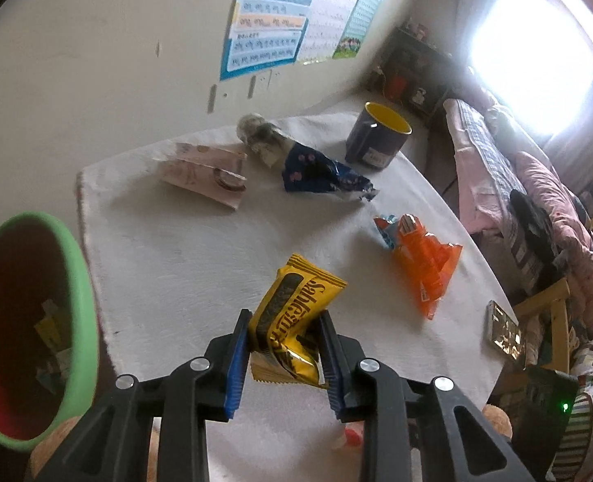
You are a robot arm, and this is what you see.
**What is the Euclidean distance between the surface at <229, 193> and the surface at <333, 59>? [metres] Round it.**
Around 1.18 metres, point to point.

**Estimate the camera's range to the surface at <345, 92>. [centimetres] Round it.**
It's roughly 154 centimetres from the lens.

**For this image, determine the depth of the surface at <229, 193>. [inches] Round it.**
10 inches.

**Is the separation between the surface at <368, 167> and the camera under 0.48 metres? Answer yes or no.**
yes

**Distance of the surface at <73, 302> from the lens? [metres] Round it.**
Around 0.13 metres.

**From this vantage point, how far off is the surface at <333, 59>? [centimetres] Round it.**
The camera is 102 centimetres from the surface at <333, 59>.

